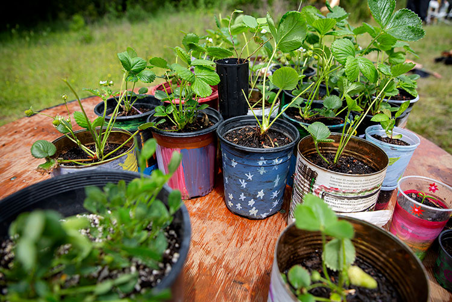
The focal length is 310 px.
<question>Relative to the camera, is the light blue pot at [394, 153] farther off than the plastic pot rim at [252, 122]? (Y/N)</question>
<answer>N</answer>
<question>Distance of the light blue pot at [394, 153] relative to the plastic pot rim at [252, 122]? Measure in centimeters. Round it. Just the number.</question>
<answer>28</answer>
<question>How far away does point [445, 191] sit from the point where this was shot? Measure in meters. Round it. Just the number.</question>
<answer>0.55</answer>
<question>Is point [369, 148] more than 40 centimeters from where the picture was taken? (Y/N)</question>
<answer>Y</answer>
